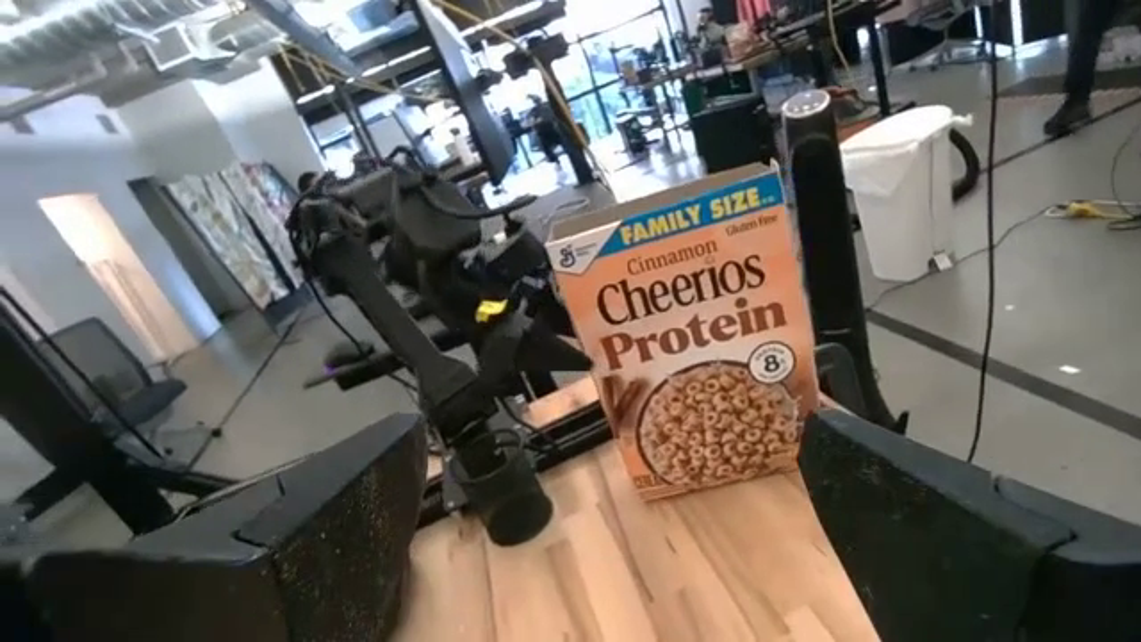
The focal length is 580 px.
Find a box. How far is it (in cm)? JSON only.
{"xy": [674, 264], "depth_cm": 50.2}
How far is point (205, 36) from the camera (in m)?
4.579
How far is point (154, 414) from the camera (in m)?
3.537
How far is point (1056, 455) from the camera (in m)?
1.471
